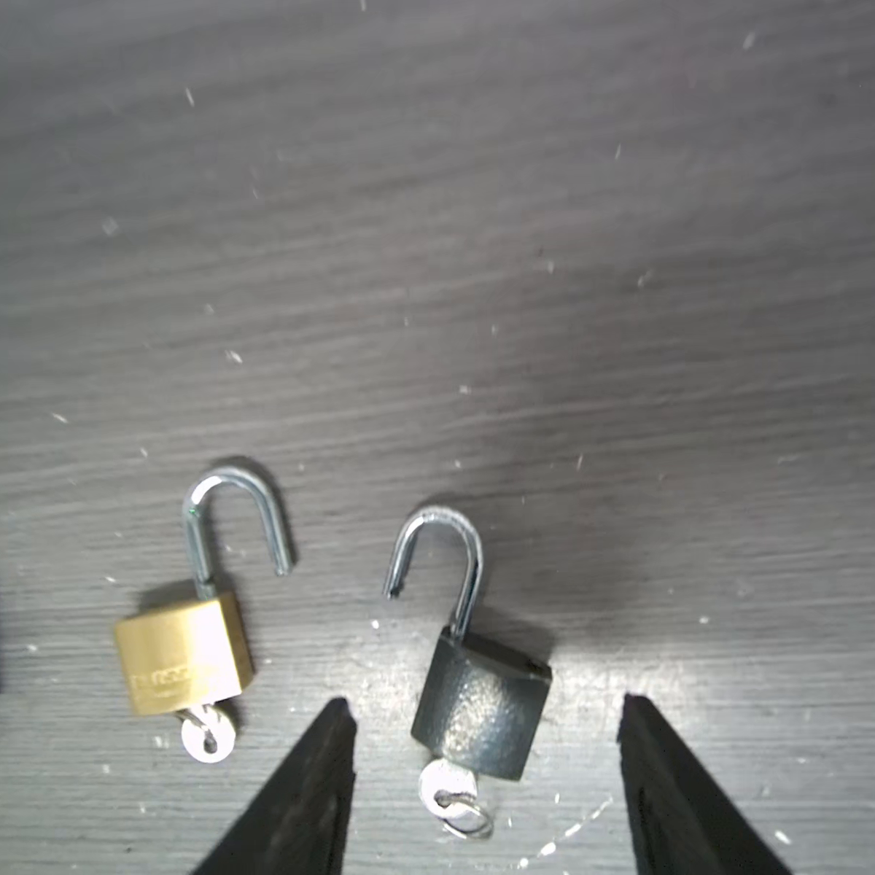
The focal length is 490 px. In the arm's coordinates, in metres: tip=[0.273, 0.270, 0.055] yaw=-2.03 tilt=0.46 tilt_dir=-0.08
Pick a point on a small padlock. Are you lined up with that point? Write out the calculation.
Small padlock: at (183, 648)
Spot straight below the gripper: (513, 627)
Offset right in the picture ≈ -0.093 m
Offset up in the picture ≈ -0.006 m
Picture right, in the arm's axes = (cos(yaw), sin(yaw)) = (cos(-2.03), sin(-2.03)) = (-0.443, -0.896)
Picture up, in the arm's axes = (-sin(yaw), cos(yaw)) = (0.896, -0.443)
Move = offset right × picture right + offset up × picture up = -0.093 × (-0.443, -0.896) + (-0.006) × (0.896, -0.443) = (0.036, 0.086) m
Goal = tip + move = (0.273, 0.270) + (0.036, 0.086) = (0.309, 0.356) m
Distance to move = √(0.036² + 0.086²) = 0.093 m
Lined up (within 0.02 m)? 0.093 ≥ 0.02, so no
